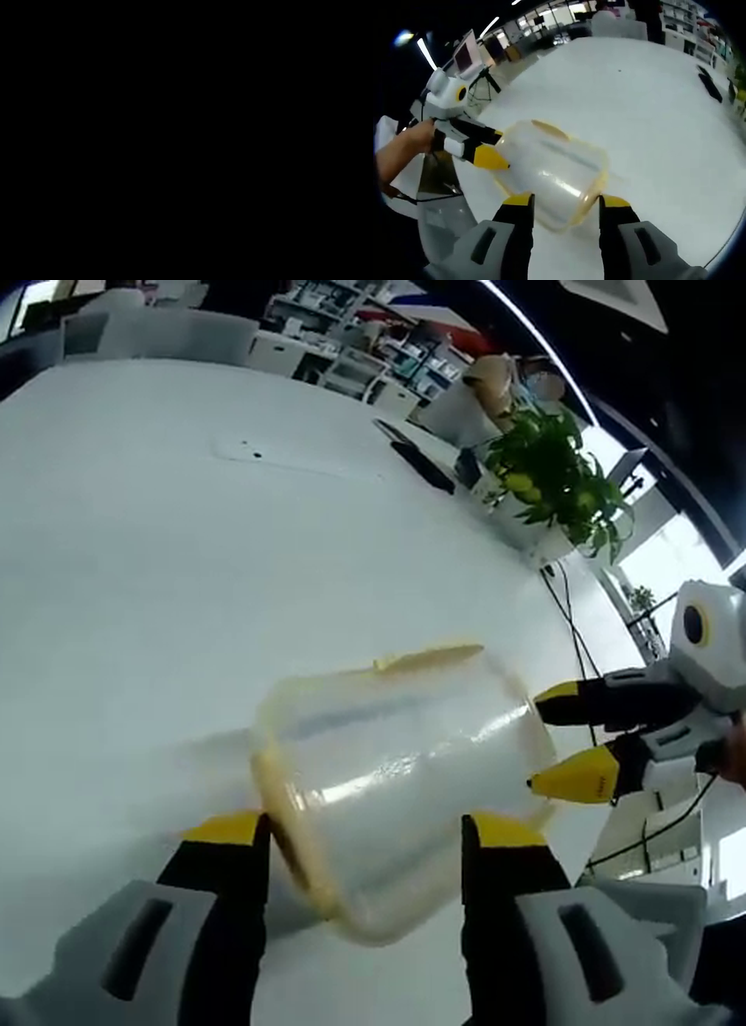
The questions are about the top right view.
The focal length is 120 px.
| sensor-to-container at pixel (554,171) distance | 0.174m |
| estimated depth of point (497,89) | 0.697m |
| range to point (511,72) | 2.890m |
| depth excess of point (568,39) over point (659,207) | 2.864m |
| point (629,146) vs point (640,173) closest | point (640,173) |
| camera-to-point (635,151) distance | 0.186m |
